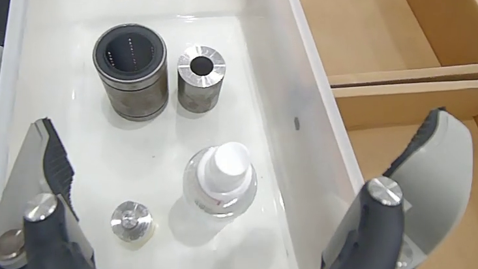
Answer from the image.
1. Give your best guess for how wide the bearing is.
5 cm
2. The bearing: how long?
8 cm
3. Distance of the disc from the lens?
20 cm
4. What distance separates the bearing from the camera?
21 cm
